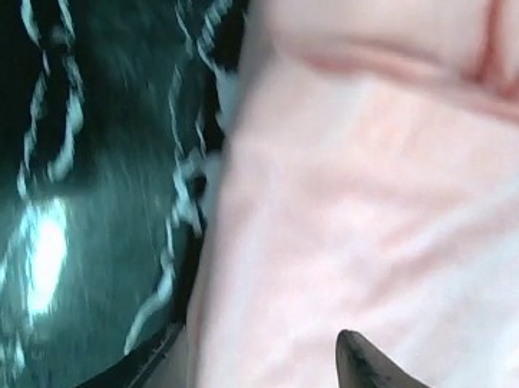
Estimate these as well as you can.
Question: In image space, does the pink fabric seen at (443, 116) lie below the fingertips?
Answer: No.

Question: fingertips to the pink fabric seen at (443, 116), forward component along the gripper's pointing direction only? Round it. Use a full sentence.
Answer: Moving straight along its axis, the tool tip reaches the level of the pink fabric after 4 in.

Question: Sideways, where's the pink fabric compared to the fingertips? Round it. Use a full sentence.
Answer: The left-right offset of the pink fabric with respect to the end effector is 3 in to the right.

